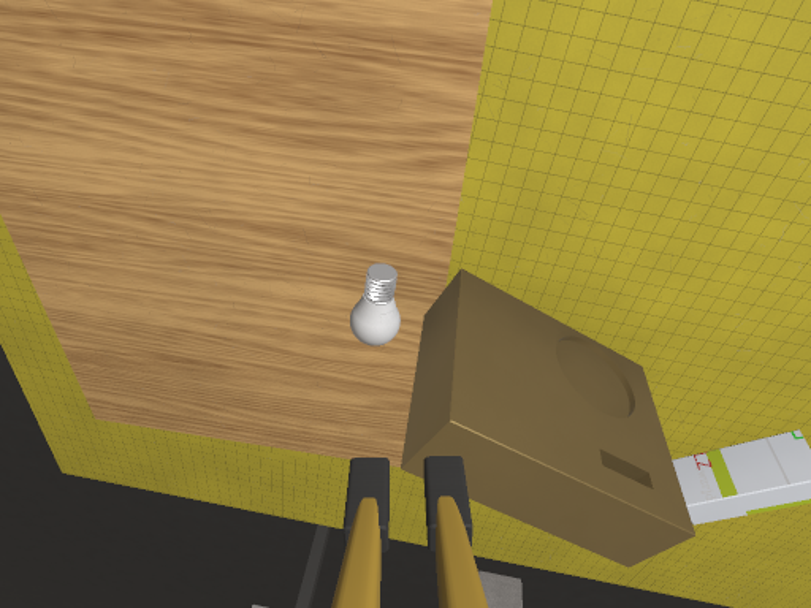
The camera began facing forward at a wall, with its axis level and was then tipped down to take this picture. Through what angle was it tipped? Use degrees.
51 deg
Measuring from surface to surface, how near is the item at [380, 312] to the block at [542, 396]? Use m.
0.013 meters
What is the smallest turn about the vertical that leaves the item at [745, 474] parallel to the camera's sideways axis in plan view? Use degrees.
35 deg
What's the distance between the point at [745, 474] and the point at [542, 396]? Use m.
0.188 meters
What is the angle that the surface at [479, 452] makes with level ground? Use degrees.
0 deg
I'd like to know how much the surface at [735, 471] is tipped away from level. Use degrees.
90 deg
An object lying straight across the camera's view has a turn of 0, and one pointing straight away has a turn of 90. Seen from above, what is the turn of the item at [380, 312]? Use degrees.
81 deg
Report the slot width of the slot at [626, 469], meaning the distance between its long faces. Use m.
0.009 meters
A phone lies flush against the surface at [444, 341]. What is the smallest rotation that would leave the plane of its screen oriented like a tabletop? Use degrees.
90 deg
